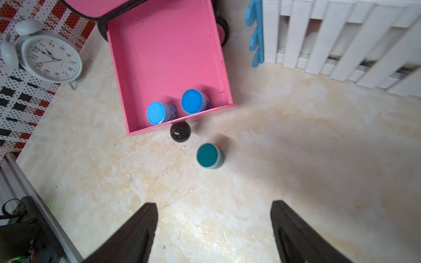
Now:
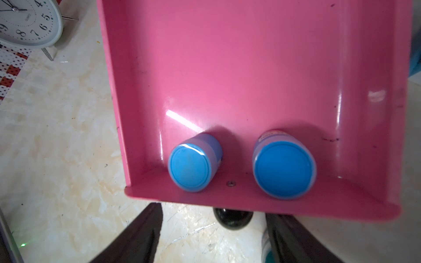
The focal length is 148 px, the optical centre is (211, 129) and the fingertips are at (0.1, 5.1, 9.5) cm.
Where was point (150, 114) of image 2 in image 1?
[138, 99]
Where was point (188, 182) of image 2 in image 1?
[155, 119]
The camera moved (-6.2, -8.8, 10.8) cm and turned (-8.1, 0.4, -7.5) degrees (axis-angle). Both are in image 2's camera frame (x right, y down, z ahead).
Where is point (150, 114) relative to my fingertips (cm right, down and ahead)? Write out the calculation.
In image 1: (138, 99)
Lens distortion: small
Without the rotation = (138, 99) rotated by (8.1, -0.4, 7.5) degrees = (140, 66)
Parallax in y = 66 − 114 = -48 px
Pixels from centre = 66 − 129 = -63 px
Depth = (focal length × move down − pixels from centre × move ahead) ÷ parallax = (148 × (-8.8) − (-63) × 10.8) ÷ (-48) = (-1302.4 − (-680.4)) ÷ (-48) = -622 ÷ (-48) = 13.0 cm
Right of the camera = (x − centre x) × depth ÷ focal length = (150 − 211) × 13.0 ÷ 148 = -5.4 cm
Down from the camera = (y − centre y) × depth ÷ focal length = (114 − 129) × 13.0 ÷ 148 = -1.3 cm
Offset = (right, down, depth) − fingertips = (-5.4, -1.3, 13.0) − (0.1, 5.1, 9.5) = (-5.5, -6.4, 3.5) cm
Between the fingers? no
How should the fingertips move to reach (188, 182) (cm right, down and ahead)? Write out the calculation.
In image 1: (155, 119)
Lens distortion: small
Without the rotation = (155, 119) rotated by (8.1, -0.4, 7.5) degrees = (156, 90)
Parallax in y = 90 − 182 = -92 px
Pixels from centre = 90 − 129 = -39 px
Depth = (focal length × move down − pixels from centre × move ahead) ÷ parallax = (148 × (-8.8) − (-39) × 10.8) ÷ (-92) = (-1302.4 − (-421.2)) ÷ (-92) = -881.2 ÷ (-92) = 9.6 cm
Right of the camera ≈ -1.5 cm
Down from the camera ≈ 3.2 cm
Offset = (right, down, depth) − fingertips = (-1.5, 3.2, 9.6) − (0.1, 5.1, 9.5) = (-1.6, -1.9, 0.1) cm
Between the fingers? maybe
